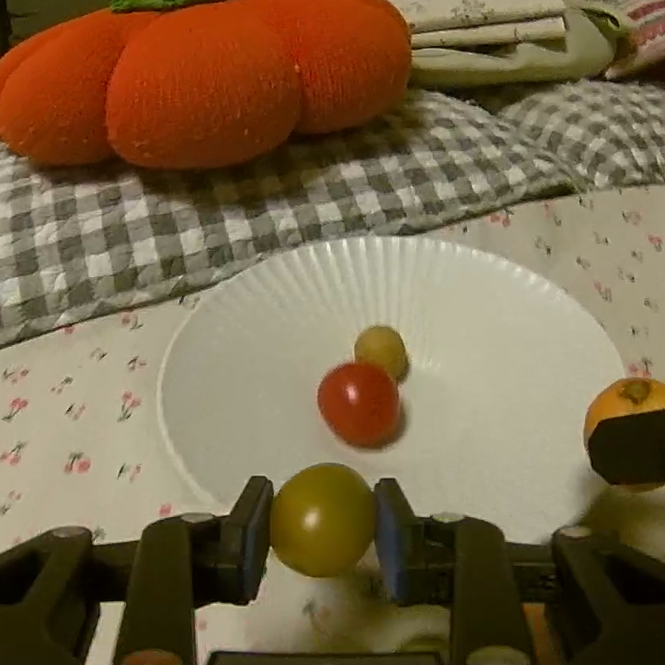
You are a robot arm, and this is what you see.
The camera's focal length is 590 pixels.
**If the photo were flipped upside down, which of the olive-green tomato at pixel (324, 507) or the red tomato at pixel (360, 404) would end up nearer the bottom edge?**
the red tomato

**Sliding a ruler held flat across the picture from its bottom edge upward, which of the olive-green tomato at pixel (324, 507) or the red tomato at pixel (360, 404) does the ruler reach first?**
the olive-green tomato

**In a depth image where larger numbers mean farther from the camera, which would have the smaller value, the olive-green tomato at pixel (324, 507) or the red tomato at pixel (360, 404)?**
the olive-green tomato

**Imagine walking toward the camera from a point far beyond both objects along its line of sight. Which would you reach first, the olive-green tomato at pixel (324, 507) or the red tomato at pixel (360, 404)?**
the red tomato

